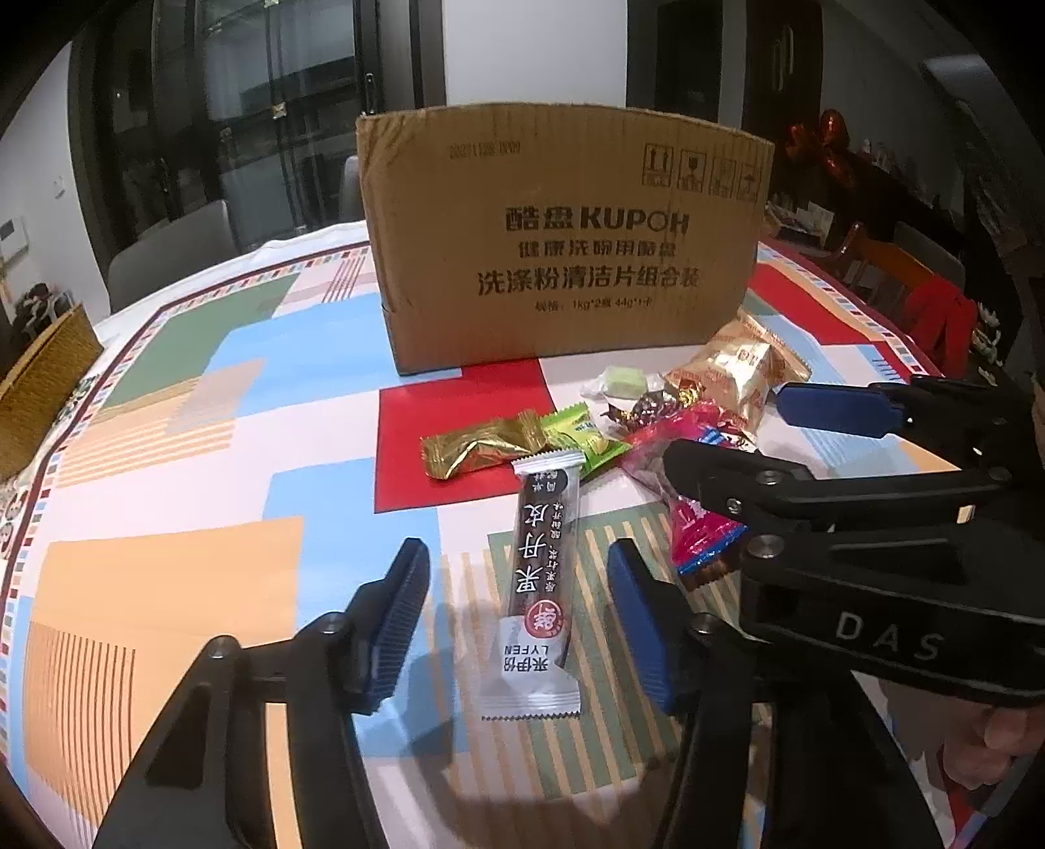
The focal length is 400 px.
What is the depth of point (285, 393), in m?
0.231
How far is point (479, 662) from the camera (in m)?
0.127
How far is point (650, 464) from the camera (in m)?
0.165
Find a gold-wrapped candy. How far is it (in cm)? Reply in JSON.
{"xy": [491, 443], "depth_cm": 18.5}
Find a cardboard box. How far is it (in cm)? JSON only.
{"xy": [528, 228], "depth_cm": 17.8}
